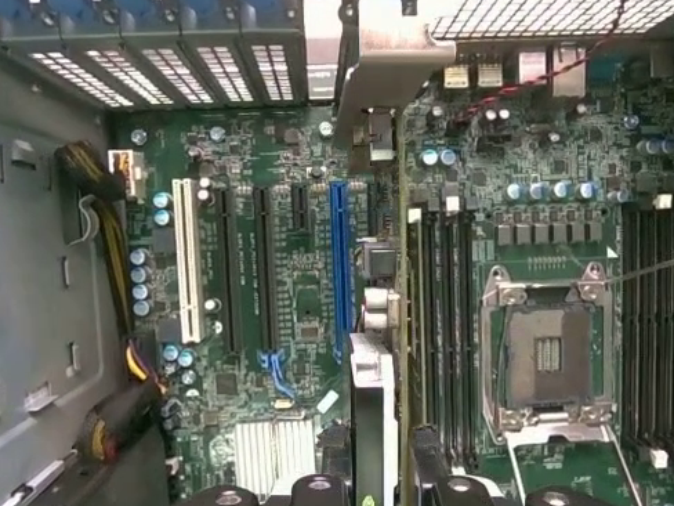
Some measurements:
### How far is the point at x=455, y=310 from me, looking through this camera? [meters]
0.304 m

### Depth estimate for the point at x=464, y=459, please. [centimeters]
30.3 cm

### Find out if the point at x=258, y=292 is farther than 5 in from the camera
yes

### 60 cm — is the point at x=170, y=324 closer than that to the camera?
yes

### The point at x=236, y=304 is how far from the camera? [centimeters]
30.1 cm

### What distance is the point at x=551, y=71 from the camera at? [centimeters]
27.7 cm

